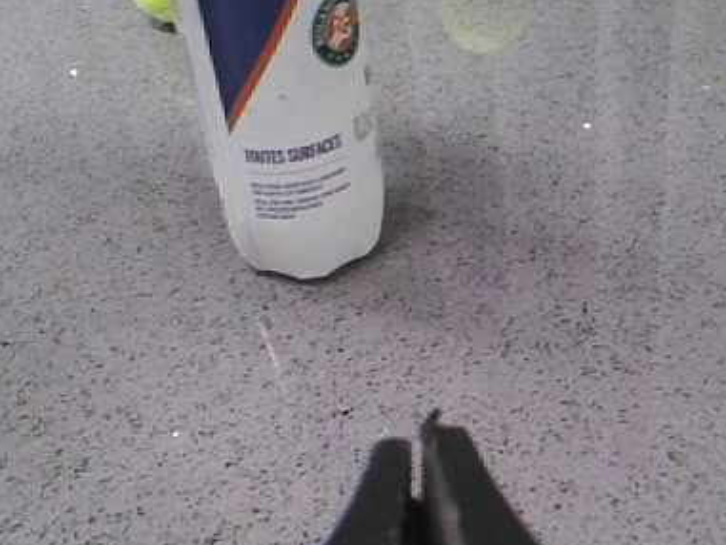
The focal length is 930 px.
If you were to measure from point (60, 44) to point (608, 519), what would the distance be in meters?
0.492

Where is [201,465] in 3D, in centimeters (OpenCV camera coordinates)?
(-5.6, 6.7, 33.0)

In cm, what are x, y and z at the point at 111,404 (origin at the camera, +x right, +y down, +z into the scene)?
(-9.5, 5.0, 36.1)

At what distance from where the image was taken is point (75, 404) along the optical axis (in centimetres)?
36.4

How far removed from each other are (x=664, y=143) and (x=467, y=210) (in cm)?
10.2

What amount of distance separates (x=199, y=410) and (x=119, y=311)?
2.99 inches

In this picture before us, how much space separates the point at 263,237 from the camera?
38.1cm

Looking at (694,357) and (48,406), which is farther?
(48,406)

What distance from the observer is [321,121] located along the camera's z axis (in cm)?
35.0

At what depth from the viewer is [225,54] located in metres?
0.325

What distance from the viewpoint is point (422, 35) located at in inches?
21.97

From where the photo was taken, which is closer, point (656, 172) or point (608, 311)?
point (608, 311)

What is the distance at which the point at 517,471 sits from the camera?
0.306 meters

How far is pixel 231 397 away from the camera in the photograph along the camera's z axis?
0.354 metres

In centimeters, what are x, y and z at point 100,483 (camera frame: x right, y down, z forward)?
(-9.1, 7.3, 33.3)

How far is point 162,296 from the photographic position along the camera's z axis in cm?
40.7

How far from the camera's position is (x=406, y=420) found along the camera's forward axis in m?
0.330

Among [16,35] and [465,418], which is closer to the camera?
[465,418]

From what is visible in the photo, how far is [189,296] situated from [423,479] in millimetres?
314

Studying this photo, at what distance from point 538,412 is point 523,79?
0.773ft

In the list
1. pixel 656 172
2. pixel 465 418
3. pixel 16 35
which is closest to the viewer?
pixel 465 418

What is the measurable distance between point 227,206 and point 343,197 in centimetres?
4.9

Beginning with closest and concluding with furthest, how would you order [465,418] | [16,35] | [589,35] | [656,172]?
[465,418], [656,172], [589,35], [16,35]
